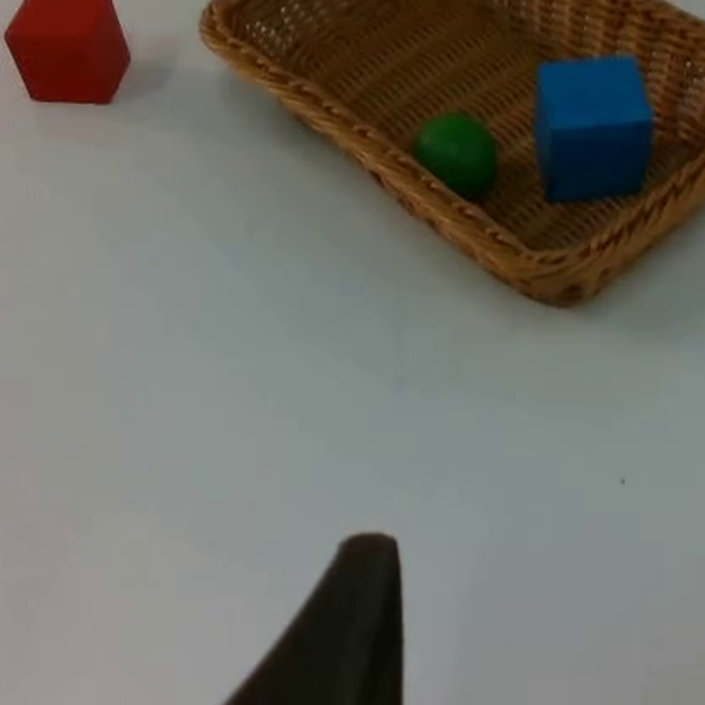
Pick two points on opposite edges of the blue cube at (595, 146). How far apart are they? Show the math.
Physical size ≈ 6.8 cm
Edges: (587, 60), (600, 196)
Apparent size = √((600 - 587)² + (196 - 60)²) = 137 px
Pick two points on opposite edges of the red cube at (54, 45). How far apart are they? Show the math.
Physical size ≈ 6.8 cm
Edges: (7, 45), (126, 45)
Apparent size = 126 - 7 = 119 px
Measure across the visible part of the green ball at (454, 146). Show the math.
Physical size ≈ 4.5 cm
Edges: (426, 123), (494, 180)
Apparent size = √((494 - 426)² + (180 - 123)²) = 89 px
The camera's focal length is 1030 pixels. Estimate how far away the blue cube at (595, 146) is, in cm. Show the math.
Distance = focal length × physical size / apparent size = 1030 × 6.8 / 137 = 51.1 cm
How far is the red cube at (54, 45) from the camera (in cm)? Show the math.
Distance = focal length × physical size / apparent size = 1030 × 6.8 / 119 = 58.9 cm
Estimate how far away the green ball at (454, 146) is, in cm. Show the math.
Distance = focal length × physical size / apparent size = 1030 × 4.5 / 89 = 52.1 cm
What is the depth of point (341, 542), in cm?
43.5
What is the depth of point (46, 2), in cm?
61.5
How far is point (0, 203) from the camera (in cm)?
57.8
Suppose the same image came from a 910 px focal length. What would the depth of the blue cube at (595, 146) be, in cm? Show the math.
Distance = focal length × physical size / apparent size = 910 × 6.8 / 137 = 45.2 cm
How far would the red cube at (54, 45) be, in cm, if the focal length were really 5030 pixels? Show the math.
Distance = focal length × physical size / apparent size = 5030 × 6.8 / 119 = 287.4 cm
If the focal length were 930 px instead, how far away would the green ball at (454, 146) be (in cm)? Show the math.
Distance = focal length × physical size / apparent size = 930 × 4.5 / 89 = 47.0 cm
